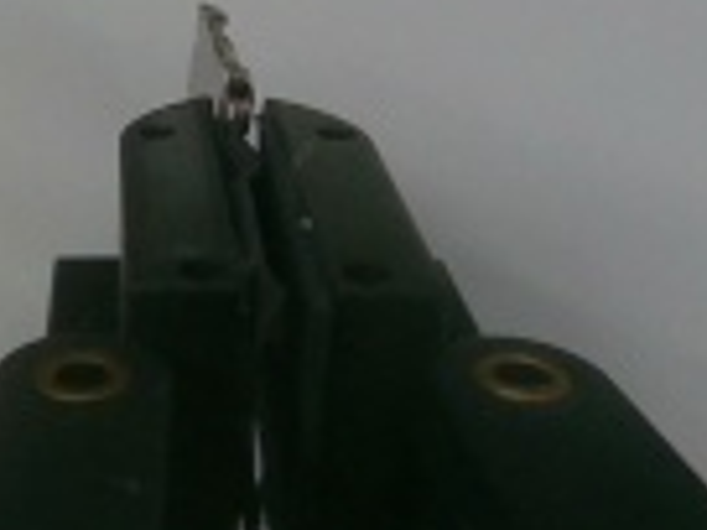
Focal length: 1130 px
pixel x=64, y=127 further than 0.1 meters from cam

Yes

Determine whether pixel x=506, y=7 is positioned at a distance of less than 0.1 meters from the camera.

No

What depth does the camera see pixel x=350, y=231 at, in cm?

8.5 centimeters

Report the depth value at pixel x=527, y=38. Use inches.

7.6 inches

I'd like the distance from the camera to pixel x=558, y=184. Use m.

0.183 meters

